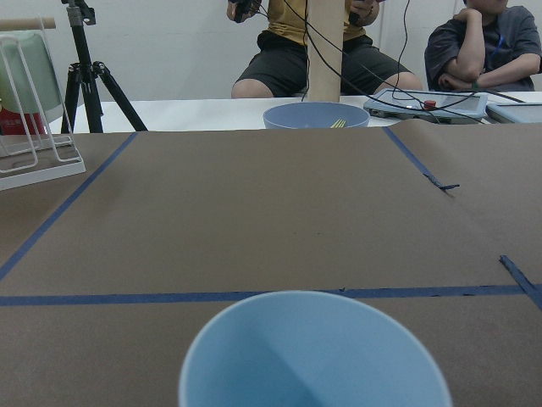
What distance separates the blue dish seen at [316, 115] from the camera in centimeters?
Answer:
80.8 cm.
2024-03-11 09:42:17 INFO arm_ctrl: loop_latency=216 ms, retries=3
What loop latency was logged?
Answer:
The logged loop latency was 216 ms.
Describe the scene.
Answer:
A brown tabletop is marked with strips of blue tape, with a light blue round container close to the camera and a bluish bowl at the far side. A white rack stands on the left near a black tripod. Two people are seated in the background behind a white table, with cables hanging in front of them.
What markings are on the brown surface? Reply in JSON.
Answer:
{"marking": "strips of tape", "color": "blue"}
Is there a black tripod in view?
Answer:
Yes, a black tripod stands at the back left.
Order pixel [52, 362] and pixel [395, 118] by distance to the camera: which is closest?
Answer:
Pixel [52, 362].
